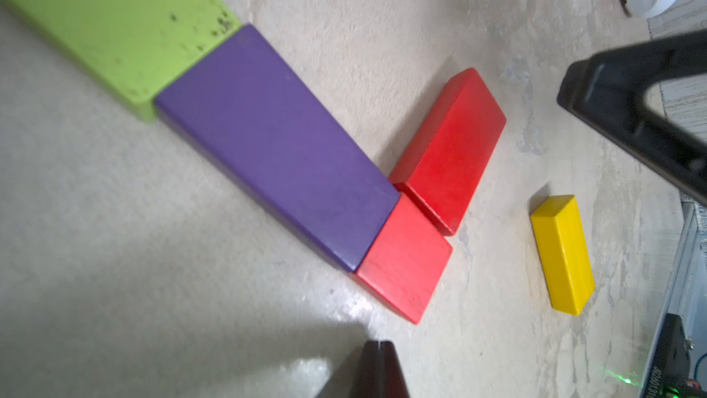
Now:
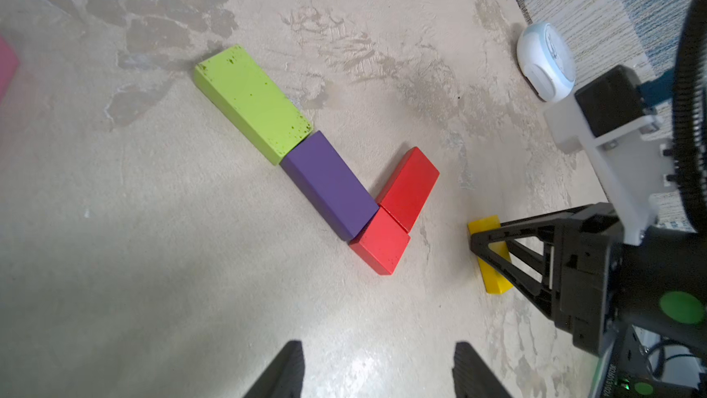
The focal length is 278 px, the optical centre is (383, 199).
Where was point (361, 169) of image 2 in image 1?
[361, 126]
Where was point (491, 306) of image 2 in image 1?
[546, 333]
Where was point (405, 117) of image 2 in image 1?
[445, 21]
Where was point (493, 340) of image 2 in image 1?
[544, 381]
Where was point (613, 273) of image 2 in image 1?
moved
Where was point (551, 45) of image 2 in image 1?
out of view
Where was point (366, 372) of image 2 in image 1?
out of view
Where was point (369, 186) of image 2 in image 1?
[377, 157]
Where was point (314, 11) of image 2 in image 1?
out of view
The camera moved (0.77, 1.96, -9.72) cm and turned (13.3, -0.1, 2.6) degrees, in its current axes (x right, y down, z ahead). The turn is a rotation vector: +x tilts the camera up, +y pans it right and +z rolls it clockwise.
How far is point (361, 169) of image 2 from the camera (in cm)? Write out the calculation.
Match in image 1: (361, 126)
Lens distortion: small
Without the rotation = (361, 126) rotated by (-13.3, 0.1, -2.6) degrees = (360, 193)
Shift in y = 193 - 169 = 24 px
Pixels from centre = 193 - 199 = -6 px
Depth = (focal length × move down - pixels from centre × move ahead) / shift = (278 × 1.96 - (-6) × (-9.72)) / 24 = (544.88 - 58.32) / 24 = 486.56 / 24 = 20.3 cm
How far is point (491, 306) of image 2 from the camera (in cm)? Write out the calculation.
Match in image 1: (546, 333)
Lens distortion: small, but non-square pixels can throw off triangulation
Depth ≈ 24.2 cm
